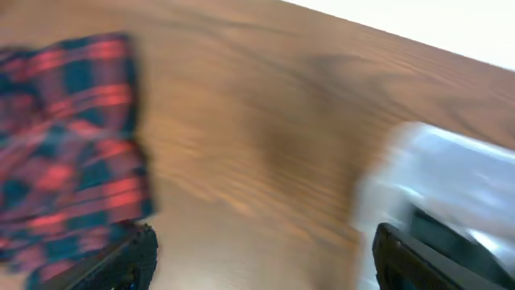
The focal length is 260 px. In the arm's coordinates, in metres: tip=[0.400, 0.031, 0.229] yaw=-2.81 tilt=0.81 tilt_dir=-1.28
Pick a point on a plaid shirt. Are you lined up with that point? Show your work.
Plaid shirt: at (74, 185)
Spot straight below the gripper: (250, 239)
Offset right in the picture: about -0.219 m
Offset up in the picture: about 0.061 m
Picture right, in the arm's axes = (cos(yaw), sin(yaw)) = (cos(-2.81), sin(-2.81)) = (-0.946, -0.326)
Picture up, in the arm's axes = (-sin(yaw), cos(yaw)) = (0.326, -0.946)
Move = offset right * picture right + offset up * picture up = -0.219 * (-0.946, -0.326) + 0.061 * (0.326, -0.946) = (0.227, 0.014) m
Goal = tip + move = (0.400, 0.031) + (0.227, 0.014) = (0.627, 0.045) m
Length of the move = sqrt(0.227^2 + 0.014^2) = 0.227 m
Lined up (within 0.02 m)? 0.227 >= 0.02, so no
